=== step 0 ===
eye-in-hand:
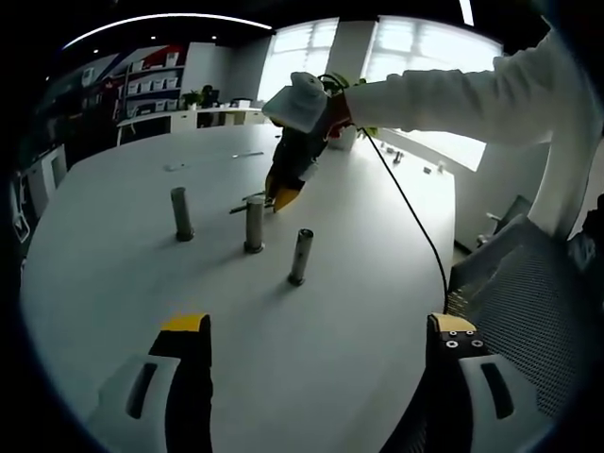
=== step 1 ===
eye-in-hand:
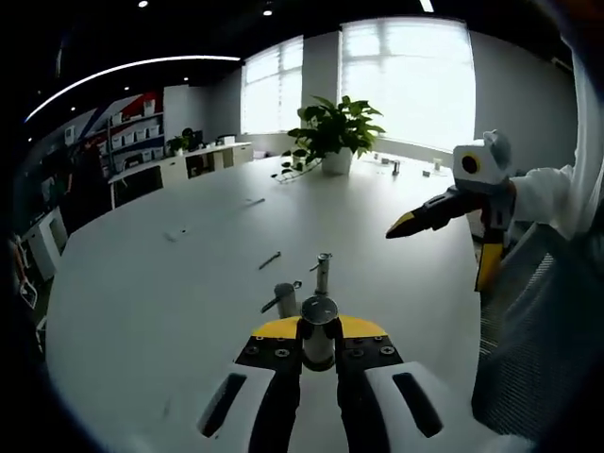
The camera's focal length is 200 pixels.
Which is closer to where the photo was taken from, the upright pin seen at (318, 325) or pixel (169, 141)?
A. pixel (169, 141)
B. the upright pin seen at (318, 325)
B. the upright pin seen at (318, 325)
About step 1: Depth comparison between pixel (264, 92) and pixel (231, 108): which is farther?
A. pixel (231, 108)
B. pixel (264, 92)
A. pixel (231, 108)
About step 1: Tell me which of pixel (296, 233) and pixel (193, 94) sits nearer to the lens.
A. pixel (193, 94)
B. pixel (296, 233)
B. pixel (296, 233)
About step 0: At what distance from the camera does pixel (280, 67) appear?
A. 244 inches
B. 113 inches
B. 113 inches
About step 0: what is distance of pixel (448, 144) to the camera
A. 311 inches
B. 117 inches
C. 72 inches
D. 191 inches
C. 72 inches
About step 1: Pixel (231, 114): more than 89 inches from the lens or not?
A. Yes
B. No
A. Yes
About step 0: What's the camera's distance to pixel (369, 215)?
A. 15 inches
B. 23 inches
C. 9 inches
A. 15 inches
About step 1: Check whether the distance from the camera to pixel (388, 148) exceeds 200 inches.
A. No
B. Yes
A. No
